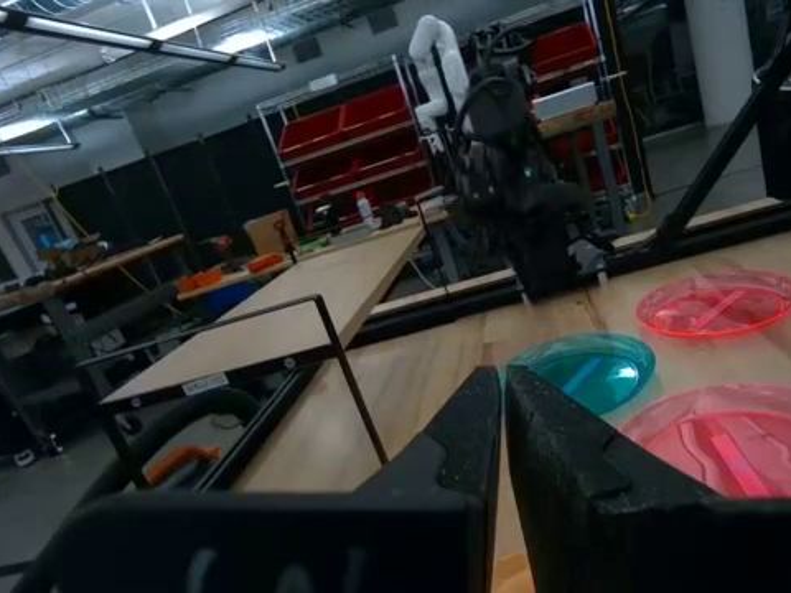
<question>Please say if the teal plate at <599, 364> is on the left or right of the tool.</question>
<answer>Right</answer>
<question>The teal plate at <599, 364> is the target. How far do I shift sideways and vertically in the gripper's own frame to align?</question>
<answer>Right by 12.1 centimeters; down by 17.7 centimeters</answer>
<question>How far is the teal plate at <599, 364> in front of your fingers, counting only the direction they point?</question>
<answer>~36.8 centimeters</answer>
